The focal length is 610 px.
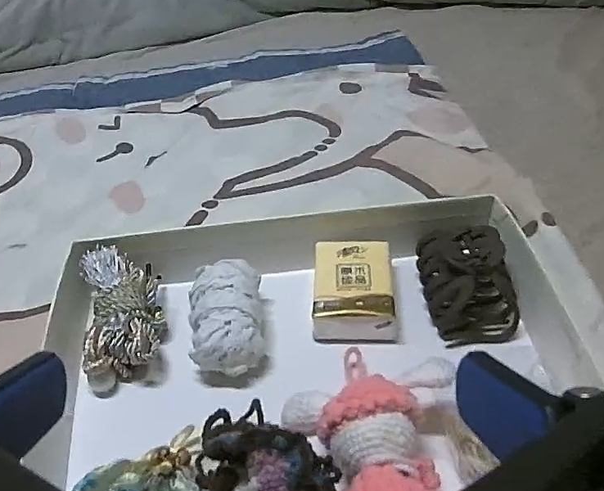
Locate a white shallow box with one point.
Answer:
(548, 269)

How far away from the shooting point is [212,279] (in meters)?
0.393

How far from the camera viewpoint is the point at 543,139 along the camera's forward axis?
0.600 metres

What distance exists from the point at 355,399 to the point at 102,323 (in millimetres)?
174

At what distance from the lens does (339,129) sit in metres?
0.585

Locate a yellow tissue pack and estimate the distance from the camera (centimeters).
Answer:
(353,291), 40.2 centimeters

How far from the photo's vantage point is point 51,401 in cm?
11.9

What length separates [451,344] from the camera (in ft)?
1.306

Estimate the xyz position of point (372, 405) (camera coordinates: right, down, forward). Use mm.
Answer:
(36, 82, 304)

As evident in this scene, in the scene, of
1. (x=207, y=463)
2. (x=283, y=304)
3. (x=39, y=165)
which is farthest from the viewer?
(x=39, y=165)

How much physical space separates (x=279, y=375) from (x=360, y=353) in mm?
53

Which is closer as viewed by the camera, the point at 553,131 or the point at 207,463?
the point at 207,463

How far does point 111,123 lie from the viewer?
1.981 feet

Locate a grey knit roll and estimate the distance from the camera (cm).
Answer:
[229,322], 36.9 cm

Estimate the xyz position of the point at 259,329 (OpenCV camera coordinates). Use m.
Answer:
(-0.027, 0.053, 0.380)

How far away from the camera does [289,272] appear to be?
45.0 cm

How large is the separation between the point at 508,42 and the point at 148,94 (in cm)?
47.4

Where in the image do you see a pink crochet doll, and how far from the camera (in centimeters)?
[376, 437], 29.7 centimeters

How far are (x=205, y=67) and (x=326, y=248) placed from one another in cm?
37.7

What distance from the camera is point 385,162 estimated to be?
1.758 ft

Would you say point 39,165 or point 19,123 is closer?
point 39,165
